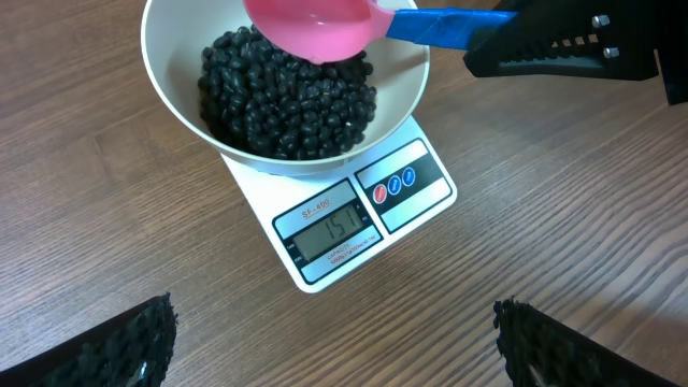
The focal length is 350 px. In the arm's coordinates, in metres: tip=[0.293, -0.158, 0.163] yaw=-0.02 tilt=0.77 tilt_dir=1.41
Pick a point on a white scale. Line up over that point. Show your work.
White scale: pixel (431, 199)
Where the gripper would land: (312, 308)
Gap right in the image ≈ 0.092 m
Gap up in the image ≈ 0.085 m
Image right, in the arm's axes = (cos(yaw), sin(yaw)) = (cos(-0.02), sin(-0.02)) = (1.000, -0.020)
Image up, in the arm's axes = (-sin(yaw), cos(yaw)) = (0.020, 1.000)
Move = gap right × image right + gap up × image up = 0.092 × (1.000, -0.020) + 0.085 × (0.020, 1.000) = (0.094, 0.083) m
New position = tip + move = (0.293, -0.158) + (0.094, 0.083) = (0.387, -0.075) m
Distance to move = √(0.094² + 0.083²) = 0.125 m
Lined up already (within 0.02 m)? 0.125 ≥ 0.02, so no
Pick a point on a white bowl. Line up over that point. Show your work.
White bowl: pixel (171, 65)
Where the gripper would land: (312, 308)
Gap right in the image ≈ -0.097 m
Gap up in the image ≈ 0.145 m
Image right, in the arm's axes = (cos(yaw), sin(yaw)) = (cos(-0.02), sin(-0.02)) = (1.000, -0.020)
Image up, in the arm's axes = (-sin(yaw), cos(yaw)) = (0.020, 1.000)
Move = gap right × image right + gap up × image up = -0.097 × (1.000, -0.020) + 0.145 × (0.020, 1.000) = (-0.094, 0.147) m
New position = tip + move = (0.293, -0.158) + (-0.094, 0.147) = (0.199, -0.011) m
Distance to move = √((-0.094)² + 0.147²) = 0.174 m
Lined up already (within 0.02 m)? 0.174 ≥ 0.02, so no
